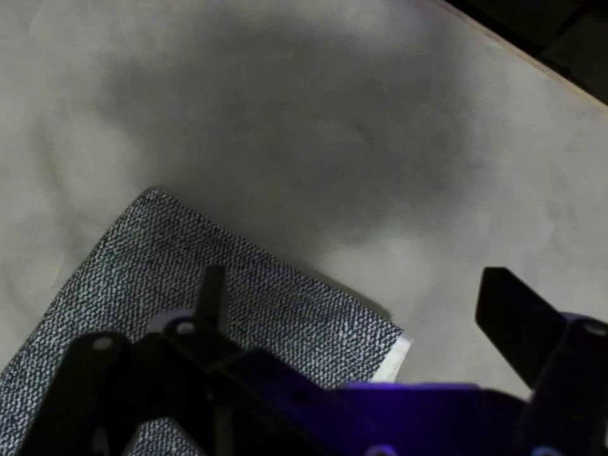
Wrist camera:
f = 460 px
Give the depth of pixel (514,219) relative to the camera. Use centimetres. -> 39.6 centimetres
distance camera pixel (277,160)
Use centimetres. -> 35.3 centimetres
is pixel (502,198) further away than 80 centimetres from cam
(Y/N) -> N
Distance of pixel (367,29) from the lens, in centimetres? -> 39.7 centimetres
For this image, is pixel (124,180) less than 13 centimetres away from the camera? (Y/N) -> N
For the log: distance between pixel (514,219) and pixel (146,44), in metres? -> 0.324 metres
